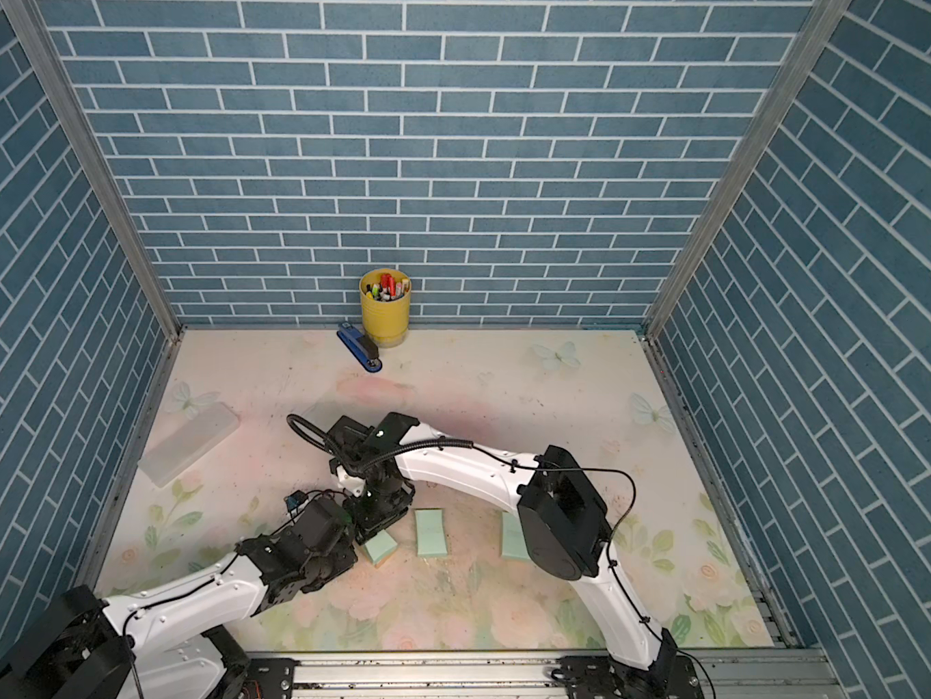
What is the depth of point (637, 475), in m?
1.002
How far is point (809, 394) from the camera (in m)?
0.804
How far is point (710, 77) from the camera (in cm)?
83.8
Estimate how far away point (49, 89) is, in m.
0.814
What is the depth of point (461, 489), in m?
0.618
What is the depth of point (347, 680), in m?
0.769
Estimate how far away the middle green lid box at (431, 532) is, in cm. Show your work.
Physical span: about 8.6 cm
Opposite edges: (431, 507), (431, 557)
Span in pixels = 557 - 507 = 50 px
Focal length: about 500 px
Distance = focal length * physical span / span in pixels = 500 * 8.6 / 50 = 86.0 cm
